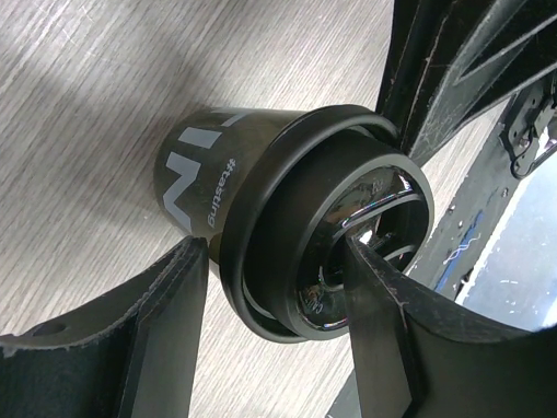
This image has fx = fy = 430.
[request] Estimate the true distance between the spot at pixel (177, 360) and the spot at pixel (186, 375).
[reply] 1.4 cm
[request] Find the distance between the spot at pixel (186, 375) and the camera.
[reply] 11.8 cm
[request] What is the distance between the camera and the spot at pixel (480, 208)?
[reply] 43.6 cm
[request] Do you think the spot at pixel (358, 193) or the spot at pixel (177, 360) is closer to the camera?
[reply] the spot at pixel (177, 360)
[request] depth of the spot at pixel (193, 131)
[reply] 17.7 cm
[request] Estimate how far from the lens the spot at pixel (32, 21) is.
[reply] 15.8 cm
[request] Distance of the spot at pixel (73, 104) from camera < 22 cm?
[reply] yes
